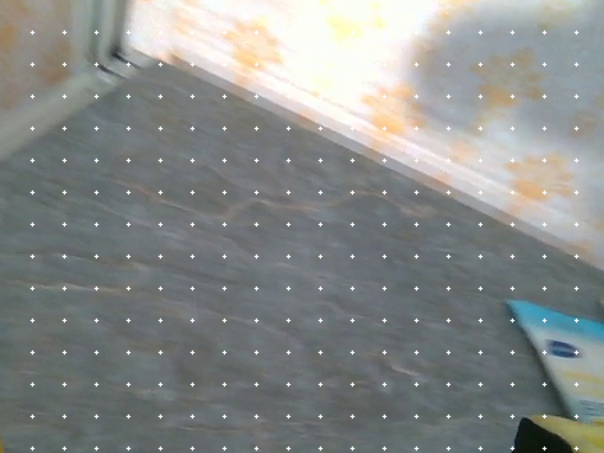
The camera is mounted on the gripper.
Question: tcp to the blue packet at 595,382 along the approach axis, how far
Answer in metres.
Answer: 0.192 meters

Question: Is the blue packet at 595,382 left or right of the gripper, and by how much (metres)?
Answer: Right by 0.216 meters

